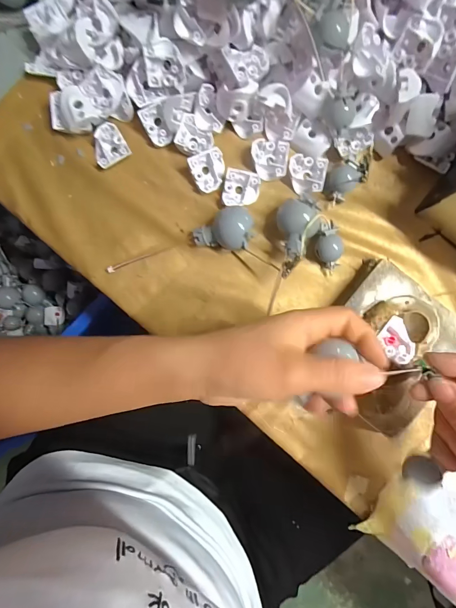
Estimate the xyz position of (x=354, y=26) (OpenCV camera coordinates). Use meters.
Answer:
(0.097, -0.213, 0.265)

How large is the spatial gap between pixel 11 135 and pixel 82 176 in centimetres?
7.6

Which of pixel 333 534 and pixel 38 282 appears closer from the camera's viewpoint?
pixel 333 534

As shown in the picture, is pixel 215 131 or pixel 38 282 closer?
pixel 215 131

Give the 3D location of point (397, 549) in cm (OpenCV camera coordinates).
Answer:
(14.8, 21.4, 30.0)

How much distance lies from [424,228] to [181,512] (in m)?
0.342

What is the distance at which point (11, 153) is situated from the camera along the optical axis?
320 mm

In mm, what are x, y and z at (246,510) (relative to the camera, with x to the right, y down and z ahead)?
(20, 224, 373)

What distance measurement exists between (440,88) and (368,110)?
54 millimetres

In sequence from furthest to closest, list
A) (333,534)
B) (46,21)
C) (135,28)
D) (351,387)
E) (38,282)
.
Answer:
(38,282) → (333,534) → (46,21) → (135,28) → (351,387)

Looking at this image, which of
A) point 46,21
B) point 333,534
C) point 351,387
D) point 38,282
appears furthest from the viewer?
point 38,282

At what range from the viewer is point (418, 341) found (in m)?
0.281

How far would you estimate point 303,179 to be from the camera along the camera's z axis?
31.1 cm

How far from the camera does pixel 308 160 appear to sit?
1.002 feet

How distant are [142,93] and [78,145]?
2.99 inches

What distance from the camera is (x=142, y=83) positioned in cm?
29.7

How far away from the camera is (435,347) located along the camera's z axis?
0.285 m

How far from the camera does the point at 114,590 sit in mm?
170

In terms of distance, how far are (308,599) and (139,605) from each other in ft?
3.878

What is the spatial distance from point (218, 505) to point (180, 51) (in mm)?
420

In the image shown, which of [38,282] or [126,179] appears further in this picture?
[38,282]

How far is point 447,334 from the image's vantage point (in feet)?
0.935

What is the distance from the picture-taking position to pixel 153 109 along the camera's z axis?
30.4 centimetres
